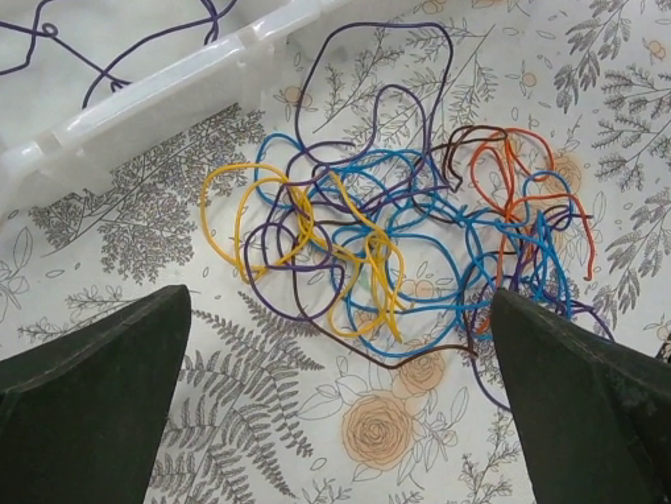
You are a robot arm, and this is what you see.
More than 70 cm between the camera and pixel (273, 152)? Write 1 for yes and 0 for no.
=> 0
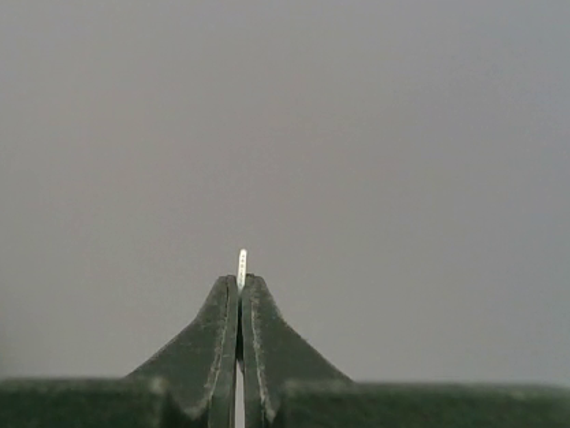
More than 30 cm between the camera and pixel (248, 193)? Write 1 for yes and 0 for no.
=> 1
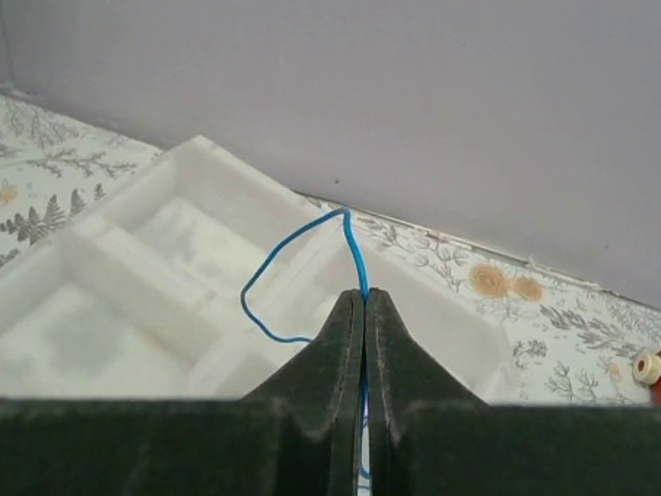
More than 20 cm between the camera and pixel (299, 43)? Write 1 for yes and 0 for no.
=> 1
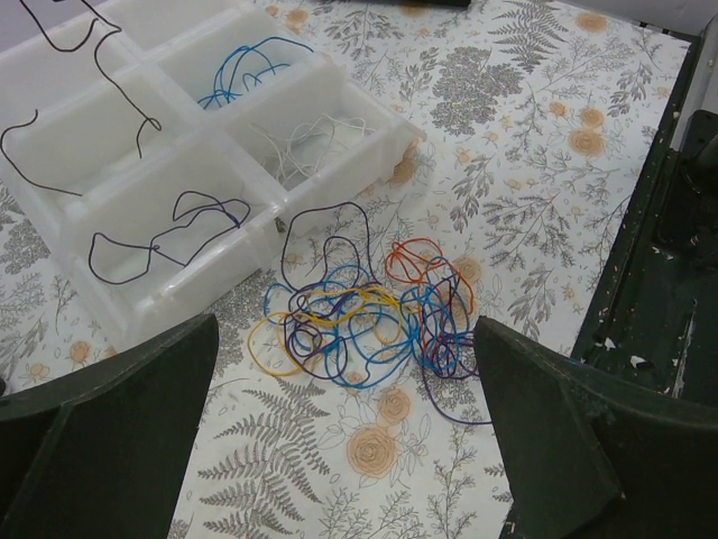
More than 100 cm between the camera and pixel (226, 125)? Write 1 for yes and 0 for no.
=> 0
